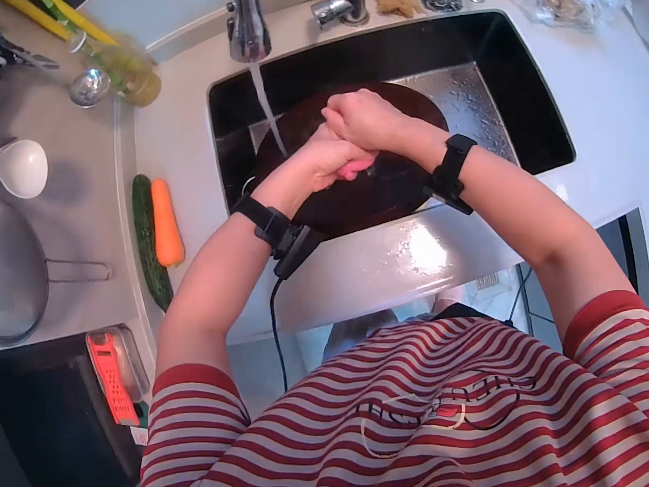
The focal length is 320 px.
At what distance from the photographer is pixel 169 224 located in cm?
51.0

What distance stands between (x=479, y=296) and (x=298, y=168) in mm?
1208

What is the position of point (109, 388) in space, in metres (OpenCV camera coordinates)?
(-0.377, 0.263, 0.434)

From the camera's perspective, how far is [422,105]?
1.851 ft

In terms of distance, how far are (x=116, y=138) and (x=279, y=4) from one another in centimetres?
40.8

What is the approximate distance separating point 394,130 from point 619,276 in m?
0.277

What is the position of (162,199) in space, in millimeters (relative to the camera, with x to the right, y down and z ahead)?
(-285, -71, 514)

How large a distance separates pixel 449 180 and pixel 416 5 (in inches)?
16.56

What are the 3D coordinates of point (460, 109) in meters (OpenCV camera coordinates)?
(0.333, -0.323, 0.693)

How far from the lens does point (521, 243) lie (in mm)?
267

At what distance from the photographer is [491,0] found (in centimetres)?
46.0

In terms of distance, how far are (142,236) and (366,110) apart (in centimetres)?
41.8

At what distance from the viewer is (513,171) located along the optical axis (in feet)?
0.901

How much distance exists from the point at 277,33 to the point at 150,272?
492 mm

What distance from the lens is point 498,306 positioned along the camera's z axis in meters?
1.306

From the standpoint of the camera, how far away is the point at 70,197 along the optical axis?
392 mm

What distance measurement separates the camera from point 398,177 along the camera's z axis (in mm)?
497

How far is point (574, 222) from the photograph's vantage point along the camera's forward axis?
0.224 m
